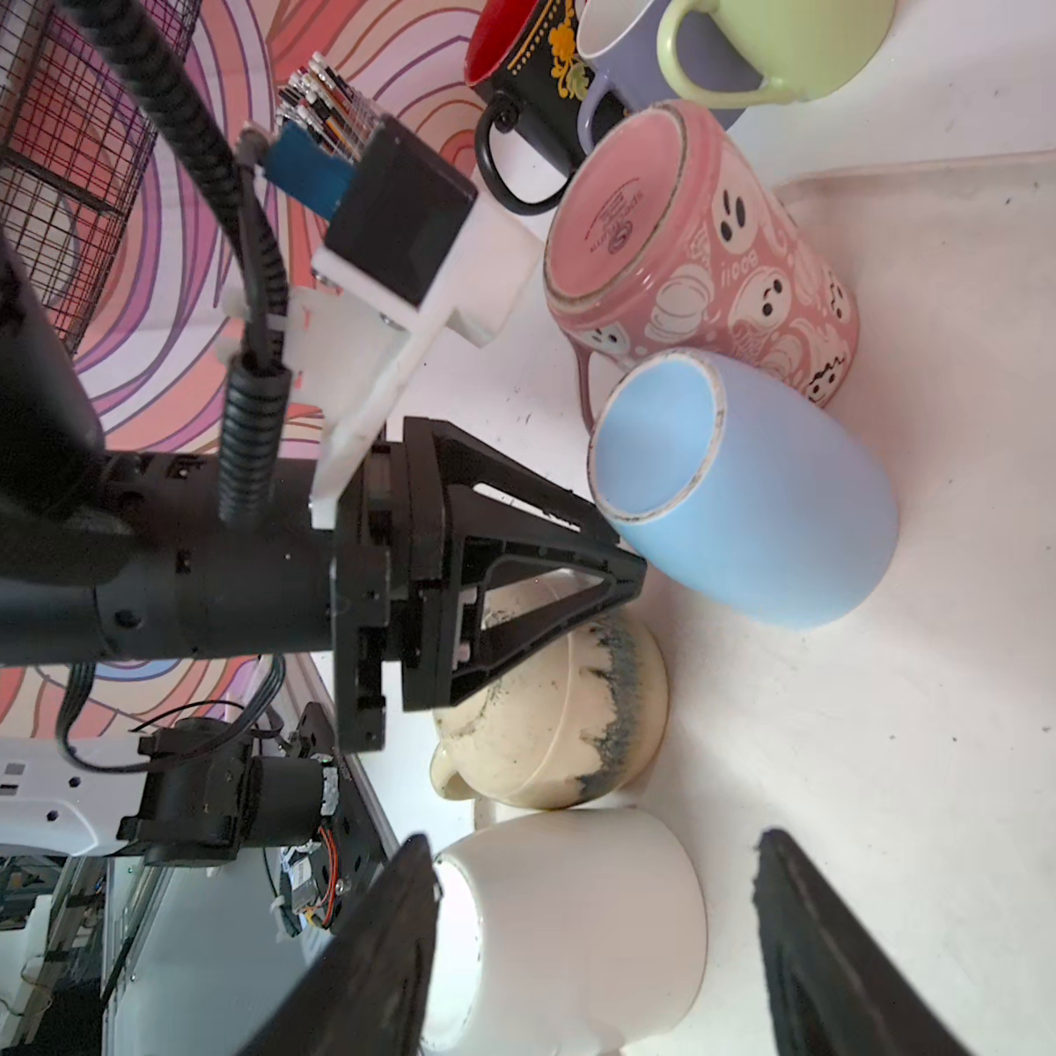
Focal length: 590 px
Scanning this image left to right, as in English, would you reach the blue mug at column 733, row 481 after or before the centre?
after

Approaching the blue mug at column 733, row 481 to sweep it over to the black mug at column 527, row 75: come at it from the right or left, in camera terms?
right

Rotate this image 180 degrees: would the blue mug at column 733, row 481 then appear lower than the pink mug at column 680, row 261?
no

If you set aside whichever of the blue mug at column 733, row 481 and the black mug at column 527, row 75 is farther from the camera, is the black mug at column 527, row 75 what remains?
no

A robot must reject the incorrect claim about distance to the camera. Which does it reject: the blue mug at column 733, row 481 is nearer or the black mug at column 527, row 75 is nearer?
the black mug is nearer

